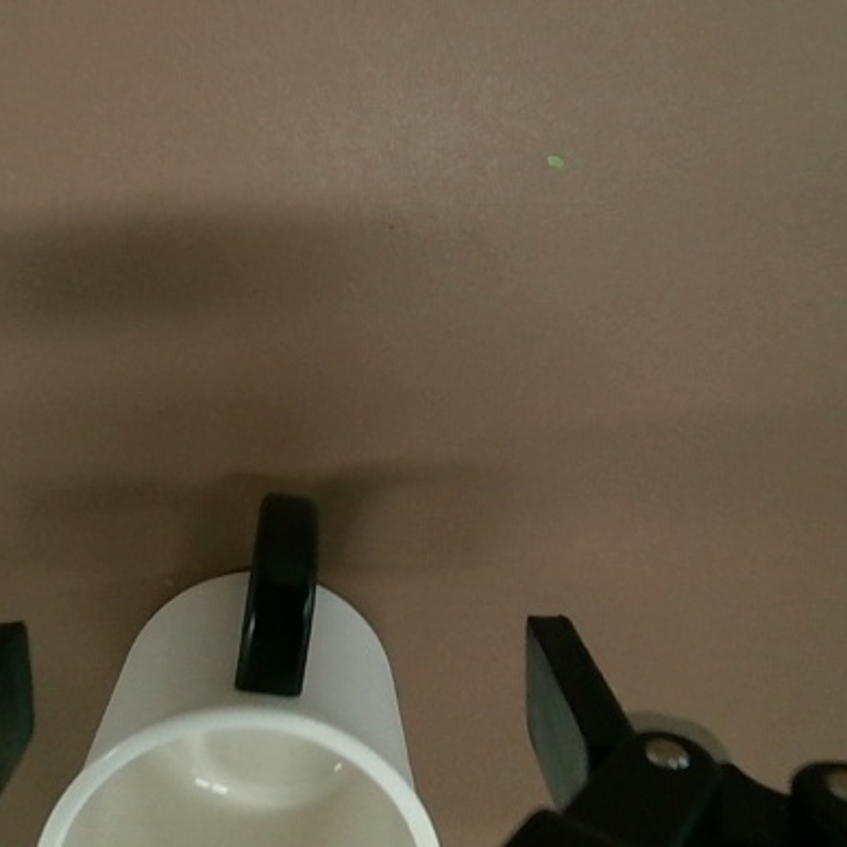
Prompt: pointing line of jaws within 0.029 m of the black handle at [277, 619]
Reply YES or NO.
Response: YES.

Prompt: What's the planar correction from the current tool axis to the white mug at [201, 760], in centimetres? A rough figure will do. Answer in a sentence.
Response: The alignment correction needed for the white mug at [201, 760] in the gripper's own frame is 3 cm to the left and 9 cm down.

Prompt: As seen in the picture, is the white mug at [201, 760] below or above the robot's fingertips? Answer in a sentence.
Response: In the picture, the white mug at [201, 760] is below the robot's fingertips.

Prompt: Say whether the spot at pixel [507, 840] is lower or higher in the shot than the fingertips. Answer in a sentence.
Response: The spot at pixel [507, 840] is lower in the shot.

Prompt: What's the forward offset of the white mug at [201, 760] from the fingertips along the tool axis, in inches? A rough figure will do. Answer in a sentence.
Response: In the gripper's forward direction, the gap from the tips to the white mug at [201, 760] measures 4 in.

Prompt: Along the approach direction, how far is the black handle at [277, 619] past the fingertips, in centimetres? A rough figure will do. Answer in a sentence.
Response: Moving straight along its axis, the tool tip reaches the level of the black handle at [277, 619] after 4 cm.

